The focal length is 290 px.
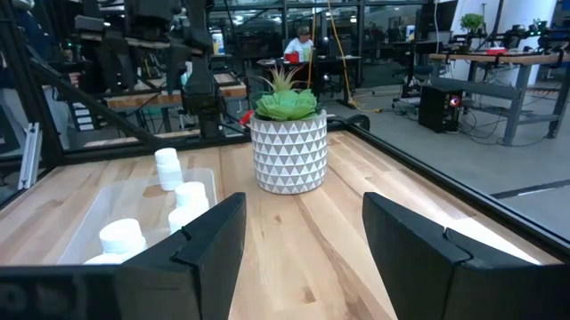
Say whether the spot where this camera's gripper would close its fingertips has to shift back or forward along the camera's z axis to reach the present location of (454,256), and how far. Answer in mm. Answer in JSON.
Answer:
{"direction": "back", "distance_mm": 48}

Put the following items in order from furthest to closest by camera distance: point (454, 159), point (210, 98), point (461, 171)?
1. point (454, 159)
2. point (461, 171)
3. point (210, 98)

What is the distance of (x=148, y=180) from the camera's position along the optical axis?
0.572 meters

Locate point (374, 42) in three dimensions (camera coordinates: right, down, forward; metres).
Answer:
(1.340, -1.723, 4.227)

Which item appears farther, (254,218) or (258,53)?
(258,53)

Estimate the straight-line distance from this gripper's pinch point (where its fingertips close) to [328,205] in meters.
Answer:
0.350

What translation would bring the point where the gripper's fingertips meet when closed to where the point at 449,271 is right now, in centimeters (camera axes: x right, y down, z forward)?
(2.5, 0.5, -4.8)

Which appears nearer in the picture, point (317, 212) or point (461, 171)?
point (317, 212)

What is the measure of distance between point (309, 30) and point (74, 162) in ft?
11.770

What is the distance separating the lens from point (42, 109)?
61.9cm

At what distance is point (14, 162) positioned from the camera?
0.647 meters

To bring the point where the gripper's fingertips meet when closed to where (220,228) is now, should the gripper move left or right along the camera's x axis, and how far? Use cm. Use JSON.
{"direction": "left", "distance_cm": 2.7}

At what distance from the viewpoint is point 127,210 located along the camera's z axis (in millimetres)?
469

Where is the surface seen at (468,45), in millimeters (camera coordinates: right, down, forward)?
(2052, -1258, 3164)

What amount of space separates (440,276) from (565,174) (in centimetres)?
301.3

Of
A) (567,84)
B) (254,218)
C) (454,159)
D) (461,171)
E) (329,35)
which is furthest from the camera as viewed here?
(329,35)

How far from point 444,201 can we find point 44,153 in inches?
31.84

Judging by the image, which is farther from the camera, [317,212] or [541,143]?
[541,143]

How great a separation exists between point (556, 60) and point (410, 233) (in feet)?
11.277

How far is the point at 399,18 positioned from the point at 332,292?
4.735m

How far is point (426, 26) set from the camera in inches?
138.29

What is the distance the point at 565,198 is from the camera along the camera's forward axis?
6.195 ft

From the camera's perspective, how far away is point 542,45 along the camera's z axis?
9.318 ft

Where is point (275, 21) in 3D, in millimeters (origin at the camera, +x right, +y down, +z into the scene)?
(-100, -1867, 3906)

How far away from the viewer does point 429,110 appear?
3.268 metres

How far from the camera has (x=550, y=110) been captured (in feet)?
10.431

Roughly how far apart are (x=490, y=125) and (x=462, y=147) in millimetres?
831
